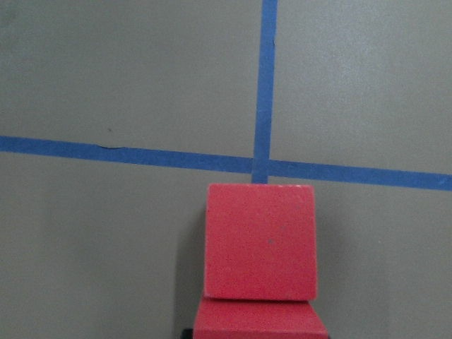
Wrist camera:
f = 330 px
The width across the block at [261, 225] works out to 2.0 inches.
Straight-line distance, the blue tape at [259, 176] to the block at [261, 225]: 2.2 inches.
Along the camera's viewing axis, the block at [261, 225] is 5.9 inches out.
